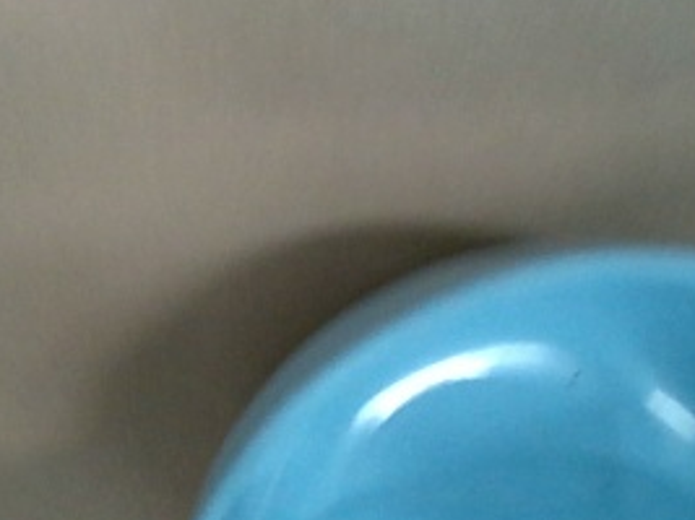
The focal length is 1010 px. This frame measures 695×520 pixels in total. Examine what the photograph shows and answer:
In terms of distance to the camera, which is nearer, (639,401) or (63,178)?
(63,178)

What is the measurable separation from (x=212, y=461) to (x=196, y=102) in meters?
0.067

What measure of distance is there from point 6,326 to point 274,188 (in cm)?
5.4

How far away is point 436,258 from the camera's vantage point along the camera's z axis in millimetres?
188

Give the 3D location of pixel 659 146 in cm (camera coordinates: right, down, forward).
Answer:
(5.7, -2.1, 19.1)

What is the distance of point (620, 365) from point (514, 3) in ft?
0.226

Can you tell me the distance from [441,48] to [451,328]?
0.163ft

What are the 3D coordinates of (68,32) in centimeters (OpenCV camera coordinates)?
(-4.6, -3.8, 16.5)

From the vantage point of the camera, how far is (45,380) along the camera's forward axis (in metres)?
0.179

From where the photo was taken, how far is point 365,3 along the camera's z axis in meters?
0.173

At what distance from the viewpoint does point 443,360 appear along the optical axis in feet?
0.616

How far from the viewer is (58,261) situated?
6.86 inches

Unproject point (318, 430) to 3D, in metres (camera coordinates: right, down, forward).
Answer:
(-0.005, 0.031, 0.184)

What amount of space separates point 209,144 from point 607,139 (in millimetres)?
73

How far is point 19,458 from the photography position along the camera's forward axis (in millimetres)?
182

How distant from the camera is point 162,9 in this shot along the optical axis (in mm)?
167

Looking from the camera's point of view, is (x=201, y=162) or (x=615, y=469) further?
(x=615, y=469)

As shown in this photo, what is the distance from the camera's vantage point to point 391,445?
0.624 feet

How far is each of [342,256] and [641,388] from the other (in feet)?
0.203

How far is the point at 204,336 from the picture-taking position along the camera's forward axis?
0.601ft
